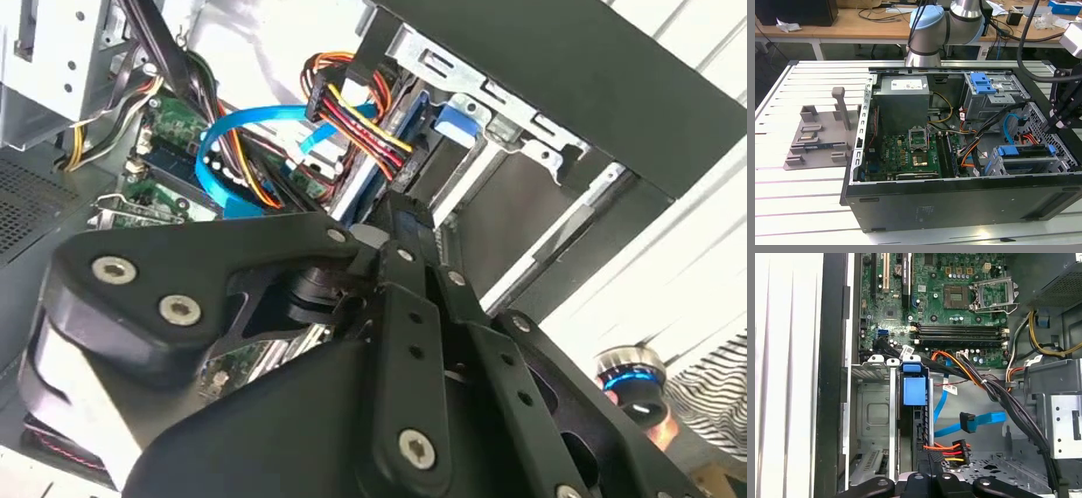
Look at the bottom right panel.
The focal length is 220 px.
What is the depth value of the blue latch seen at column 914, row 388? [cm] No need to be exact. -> 21
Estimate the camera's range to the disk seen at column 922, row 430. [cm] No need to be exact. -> 21
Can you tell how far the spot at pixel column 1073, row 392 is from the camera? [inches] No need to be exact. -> 9
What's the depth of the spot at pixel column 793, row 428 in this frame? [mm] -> 348
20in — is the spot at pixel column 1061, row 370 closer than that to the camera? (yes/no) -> yes
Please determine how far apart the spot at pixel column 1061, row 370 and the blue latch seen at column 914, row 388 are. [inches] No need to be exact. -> 7
